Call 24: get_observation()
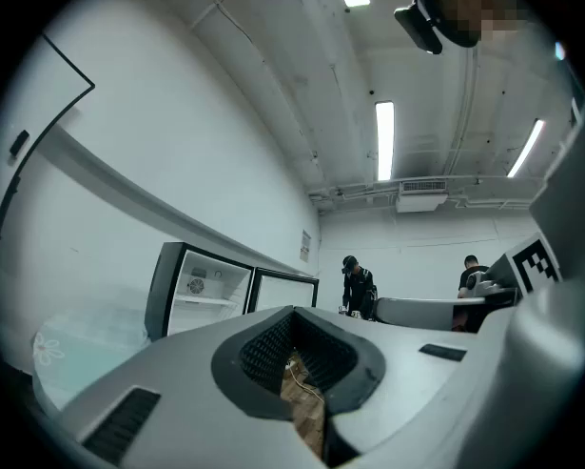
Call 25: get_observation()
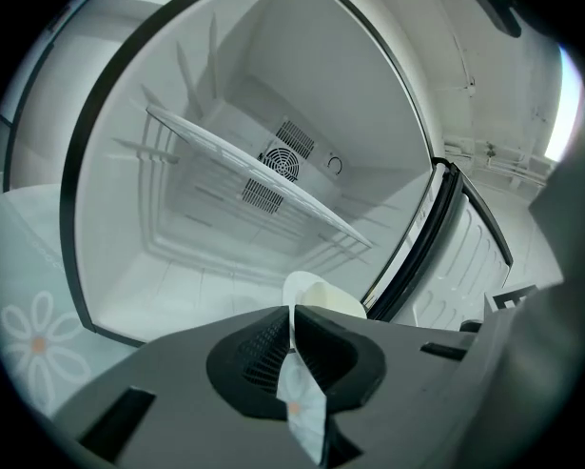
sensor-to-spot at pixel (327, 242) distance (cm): 35
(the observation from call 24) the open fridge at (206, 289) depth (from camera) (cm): 74
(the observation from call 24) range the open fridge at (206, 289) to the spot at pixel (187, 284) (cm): 13
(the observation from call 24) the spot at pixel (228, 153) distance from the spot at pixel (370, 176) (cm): 243
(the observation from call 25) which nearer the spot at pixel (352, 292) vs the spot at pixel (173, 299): spot at pixel (173, 299)
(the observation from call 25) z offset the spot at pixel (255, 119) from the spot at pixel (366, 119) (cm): 4
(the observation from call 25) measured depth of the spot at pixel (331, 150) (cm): 32
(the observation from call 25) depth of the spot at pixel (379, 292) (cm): 23
